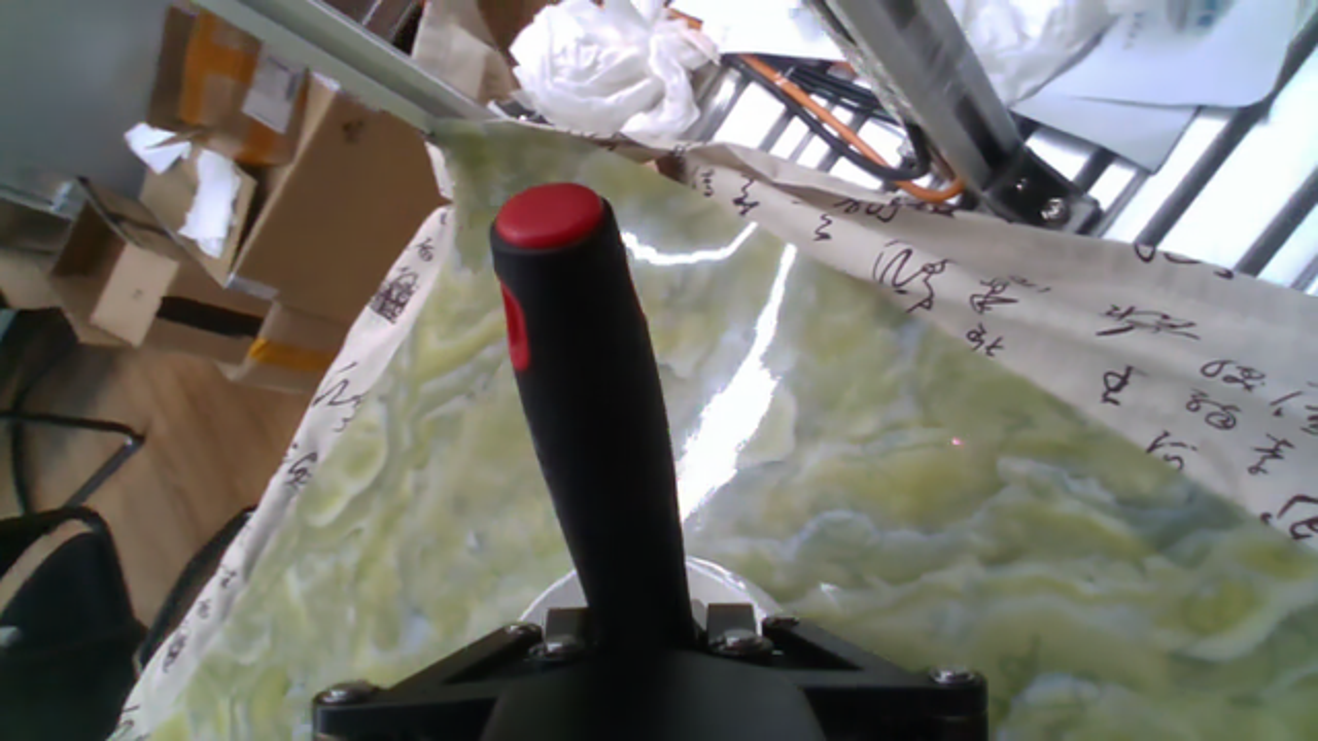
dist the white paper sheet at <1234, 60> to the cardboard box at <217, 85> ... 141.4 centimetres
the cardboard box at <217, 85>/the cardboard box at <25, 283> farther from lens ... the cardboard box at <25, 283>
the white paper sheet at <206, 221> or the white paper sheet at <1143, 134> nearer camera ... the white paper sheet at <1143, 134>
